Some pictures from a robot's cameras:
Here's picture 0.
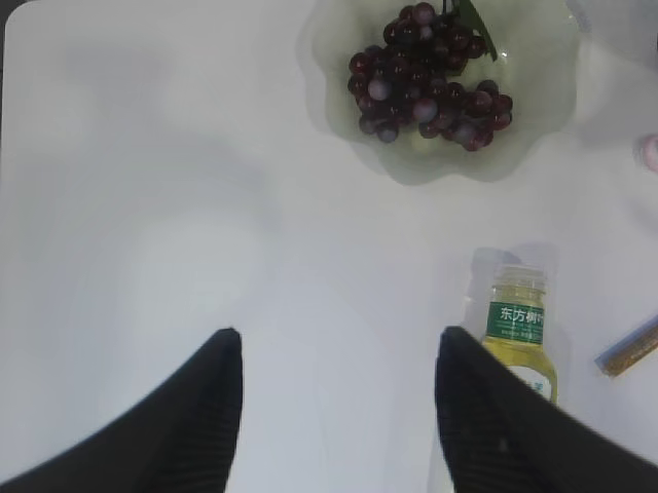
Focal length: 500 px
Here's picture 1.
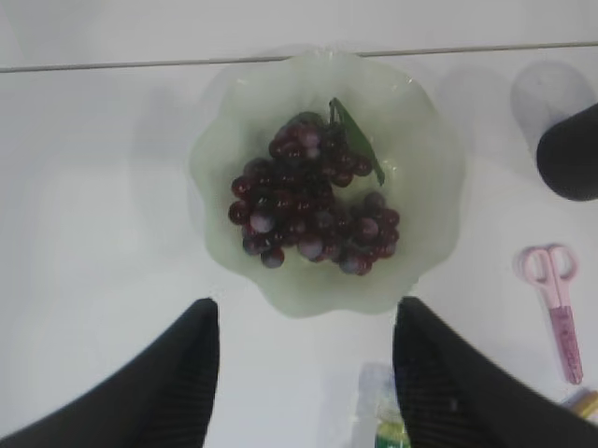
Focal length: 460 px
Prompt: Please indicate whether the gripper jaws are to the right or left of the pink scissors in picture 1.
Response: left

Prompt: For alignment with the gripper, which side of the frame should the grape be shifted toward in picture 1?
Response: right

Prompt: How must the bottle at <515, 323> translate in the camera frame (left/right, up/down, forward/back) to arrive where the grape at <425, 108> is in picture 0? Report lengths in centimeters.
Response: left 7, up 16 and back 0

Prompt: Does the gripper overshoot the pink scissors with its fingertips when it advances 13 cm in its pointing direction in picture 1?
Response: no

